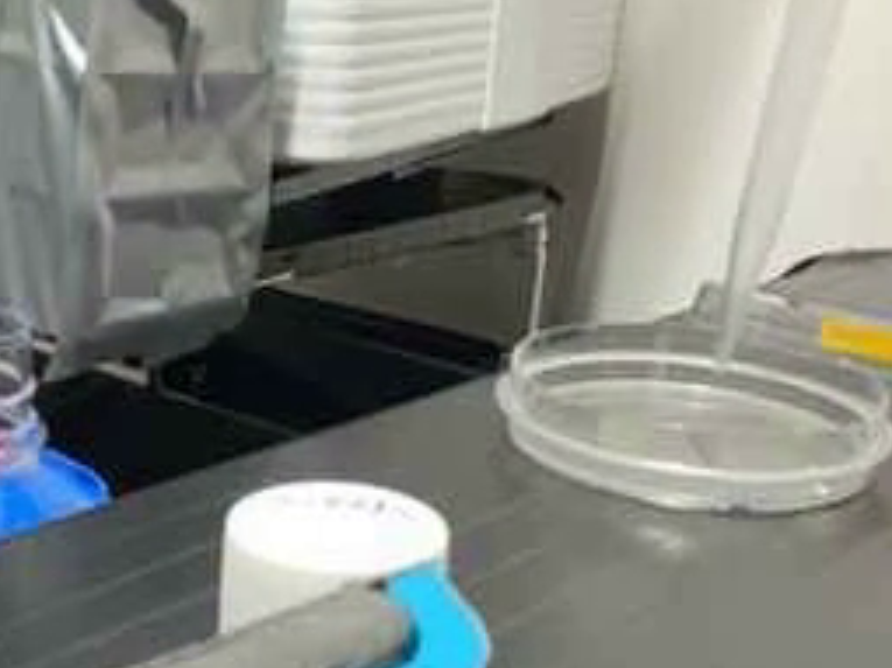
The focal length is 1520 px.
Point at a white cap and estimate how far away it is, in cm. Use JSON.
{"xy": [337, 550], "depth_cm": 25.3}
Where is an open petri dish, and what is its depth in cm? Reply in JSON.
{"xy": [697, 421], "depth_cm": 40.1}
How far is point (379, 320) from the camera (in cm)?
80.7
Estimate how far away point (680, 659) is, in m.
0.278
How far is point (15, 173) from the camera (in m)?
0.441
